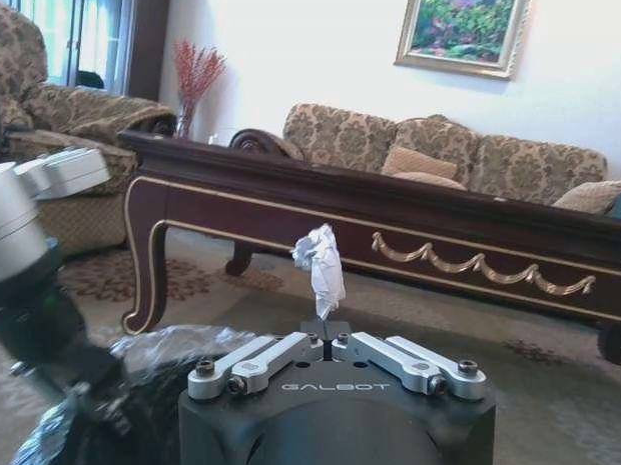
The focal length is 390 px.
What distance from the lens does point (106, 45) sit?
112.18 inches

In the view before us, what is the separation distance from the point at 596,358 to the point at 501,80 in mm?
1999

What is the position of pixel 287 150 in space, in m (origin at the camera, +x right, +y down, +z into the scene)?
(-0.127, -0.460, 2.206)

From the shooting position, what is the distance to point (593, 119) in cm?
268.0

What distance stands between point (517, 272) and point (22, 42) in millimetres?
2108

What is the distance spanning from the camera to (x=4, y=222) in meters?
0.221

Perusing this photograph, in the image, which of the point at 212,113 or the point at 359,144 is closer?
the point at 359,144

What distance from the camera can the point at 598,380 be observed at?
4.245 feet

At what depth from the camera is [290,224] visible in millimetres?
901

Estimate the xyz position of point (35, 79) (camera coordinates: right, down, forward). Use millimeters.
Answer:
(-1245, -695, 1745)

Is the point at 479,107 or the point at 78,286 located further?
the point at 479,107

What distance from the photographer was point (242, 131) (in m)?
2.179

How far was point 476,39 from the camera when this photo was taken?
2746 mm

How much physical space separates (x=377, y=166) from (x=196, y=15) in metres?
1.907

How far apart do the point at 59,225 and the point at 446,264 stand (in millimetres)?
1240

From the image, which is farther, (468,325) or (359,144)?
(359,144)

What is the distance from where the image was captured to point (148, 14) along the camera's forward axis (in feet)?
9.349

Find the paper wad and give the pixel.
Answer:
(321, 268)
